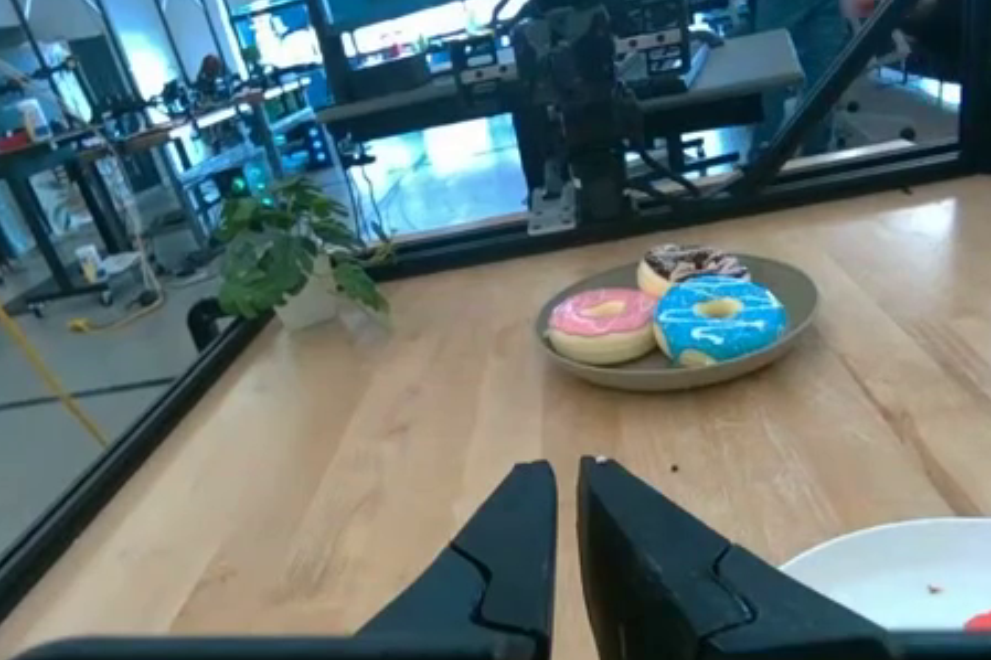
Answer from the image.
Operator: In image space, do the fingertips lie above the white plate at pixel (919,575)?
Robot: yes
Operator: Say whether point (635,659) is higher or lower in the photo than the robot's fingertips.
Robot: lower
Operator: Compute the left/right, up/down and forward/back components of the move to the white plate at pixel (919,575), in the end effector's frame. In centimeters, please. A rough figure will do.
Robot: right 16, down 12 and forward 13
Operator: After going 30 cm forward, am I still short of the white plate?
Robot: no
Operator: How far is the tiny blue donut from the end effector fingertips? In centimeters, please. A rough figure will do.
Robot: 36
